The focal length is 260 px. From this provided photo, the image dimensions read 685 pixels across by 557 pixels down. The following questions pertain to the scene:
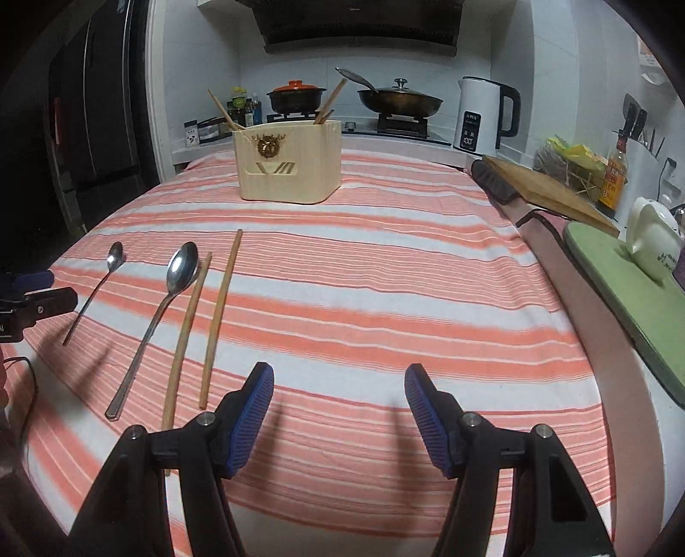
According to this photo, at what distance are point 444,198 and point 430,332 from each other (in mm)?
312

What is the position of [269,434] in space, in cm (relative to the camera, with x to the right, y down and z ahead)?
(-4.0, 8.1, 13.5)

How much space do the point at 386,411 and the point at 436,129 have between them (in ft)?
4.29

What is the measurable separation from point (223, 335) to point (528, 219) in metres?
0.38

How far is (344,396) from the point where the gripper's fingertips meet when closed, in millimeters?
37

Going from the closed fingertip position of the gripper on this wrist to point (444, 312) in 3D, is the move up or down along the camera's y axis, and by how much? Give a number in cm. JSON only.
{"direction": "up", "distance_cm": 2.3}

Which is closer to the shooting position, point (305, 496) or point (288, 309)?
point (305, 496)

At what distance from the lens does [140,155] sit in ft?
2.29

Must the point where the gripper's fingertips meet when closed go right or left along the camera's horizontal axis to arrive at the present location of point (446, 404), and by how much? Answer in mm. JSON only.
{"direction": "right", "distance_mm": 37}

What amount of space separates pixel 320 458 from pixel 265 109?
58.59 inches

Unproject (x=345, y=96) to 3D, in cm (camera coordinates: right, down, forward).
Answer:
(3.8, -97.1, 101.0)

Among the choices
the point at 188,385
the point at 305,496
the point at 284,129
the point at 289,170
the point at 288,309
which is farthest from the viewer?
the point at 289,170

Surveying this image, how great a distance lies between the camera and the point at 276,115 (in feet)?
2.82

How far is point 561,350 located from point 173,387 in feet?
1.00

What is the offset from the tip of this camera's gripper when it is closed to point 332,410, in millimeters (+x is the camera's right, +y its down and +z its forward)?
(-4, 32, 19)

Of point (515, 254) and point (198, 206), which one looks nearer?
point (515, 254)

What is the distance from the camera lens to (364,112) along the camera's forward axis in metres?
1.05

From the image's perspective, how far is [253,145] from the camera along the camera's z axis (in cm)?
34.2

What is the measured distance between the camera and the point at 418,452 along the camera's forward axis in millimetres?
125

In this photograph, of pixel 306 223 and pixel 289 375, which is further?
pixel 306 223

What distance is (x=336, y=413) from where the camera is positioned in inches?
5.78

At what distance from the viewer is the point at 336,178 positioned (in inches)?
16.46

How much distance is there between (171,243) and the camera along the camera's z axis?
30.9 cm

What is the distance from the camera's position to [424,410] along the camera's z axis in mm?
86

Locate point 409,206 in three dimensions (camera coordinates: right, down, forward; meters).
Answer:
(0.110, -0.137, 0.377)

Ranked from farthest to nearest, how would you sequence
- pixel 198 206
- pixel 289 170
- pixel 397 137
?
pixel 397 137, pixel 198 206, pixel 289 170

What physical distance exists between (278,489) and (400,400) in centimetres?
9.1
